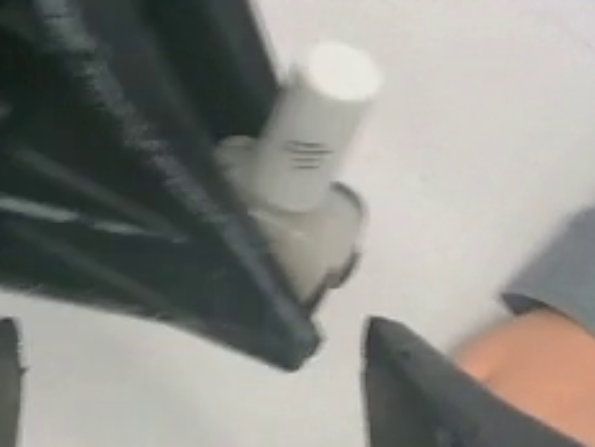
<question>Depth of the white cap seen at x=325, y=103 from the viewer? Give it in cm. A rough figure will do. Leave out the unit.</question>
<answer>17</answer>
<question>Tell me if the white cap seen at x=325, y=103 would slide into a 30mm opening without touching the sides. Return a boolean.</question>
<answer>True</answer>
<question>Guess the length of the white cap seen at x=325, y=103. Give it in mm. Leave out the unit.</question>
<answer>34</answer>
